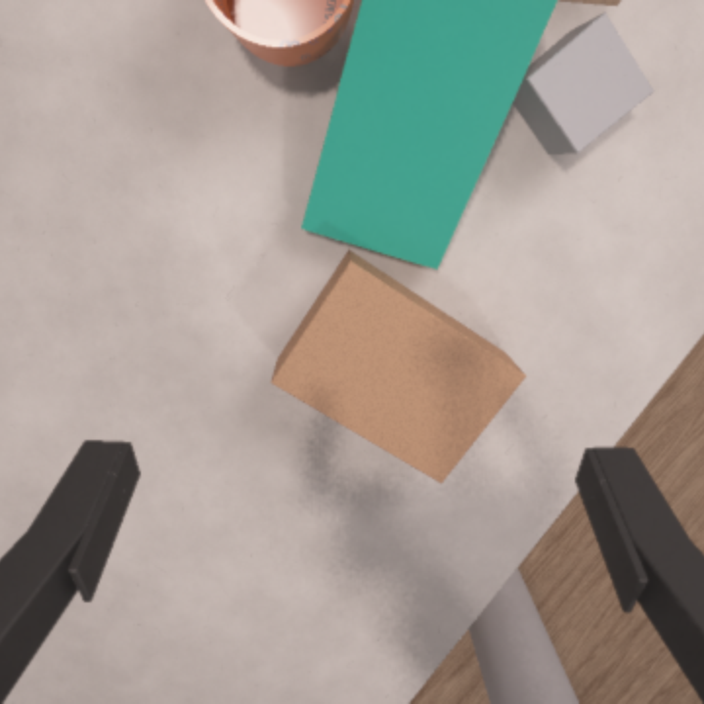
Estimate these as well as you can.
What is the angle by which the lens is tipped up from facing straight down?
18°
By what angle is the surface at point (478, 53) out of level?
20°
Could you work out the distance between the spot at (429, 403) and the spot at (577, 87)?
22.6 cm
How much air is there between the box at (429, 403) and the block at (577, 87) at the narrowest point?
13.6 cm
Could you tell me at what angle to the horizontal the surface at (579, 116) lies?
0°
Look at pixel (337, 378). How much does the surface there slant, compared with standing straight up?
90°
